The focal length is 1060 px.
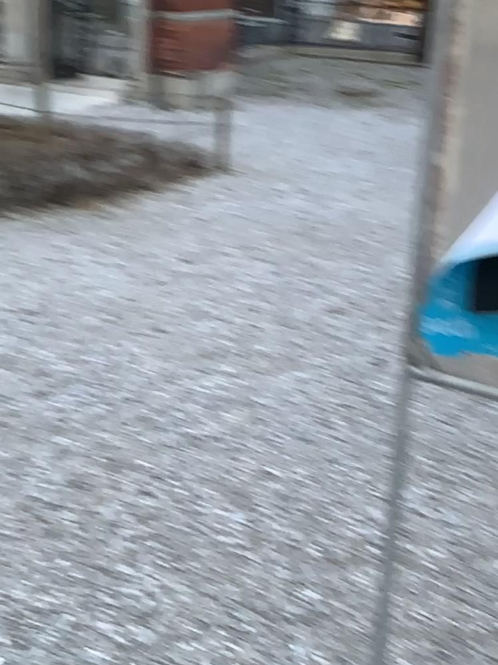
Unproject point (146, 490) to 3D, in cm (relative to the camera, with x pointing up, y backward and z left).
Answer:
(-46, -322, 30)

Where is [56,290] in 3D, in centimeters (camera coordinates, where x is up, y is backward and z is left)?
(20, -499, 90)

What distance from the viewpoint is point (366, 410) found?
3.87 metres

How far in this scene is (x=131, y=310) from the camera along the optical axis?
15.6 ft

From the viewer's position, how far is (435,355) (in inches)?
61.4

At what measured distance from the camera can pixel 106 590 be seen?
8.89 ft

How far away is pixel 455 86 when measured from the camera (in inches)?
56.3

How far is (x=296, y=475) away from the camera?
11.0 ft

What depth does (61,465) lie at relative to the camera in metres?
3.34

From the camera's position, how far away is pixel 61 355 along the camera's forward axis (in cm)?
422

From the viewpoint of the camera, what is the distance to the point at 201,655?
249 centimetres
